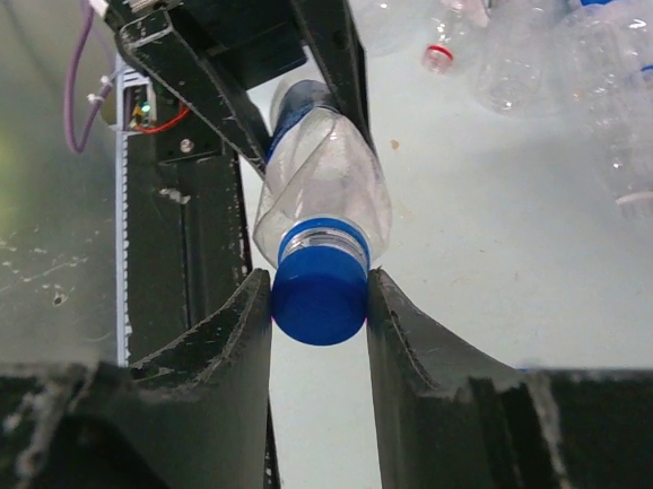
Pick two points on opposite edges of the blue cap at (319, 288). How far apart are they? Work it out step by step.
Actual size ≈ 2.8 cm
Endpoints: (319, 246), (319, 345)
Size in pixels = 345 - 246 = 99 px
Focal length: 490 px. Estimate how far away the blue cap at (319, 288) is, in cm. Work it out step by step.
Distance from the camera = focal length × actual size / size in pixels = 490 × 2.8 / 99 = 13.9 cm
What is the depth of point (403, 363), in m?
0.08
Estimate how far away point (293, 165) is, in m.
0.20
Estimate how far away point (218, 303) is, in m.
0.46
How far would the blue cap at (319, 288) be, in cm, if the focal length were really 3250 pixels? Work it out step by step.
Distance from the camera = focal length × actual size / size in pixels = 3250 × 2.8 / 99 = 91.9 cm
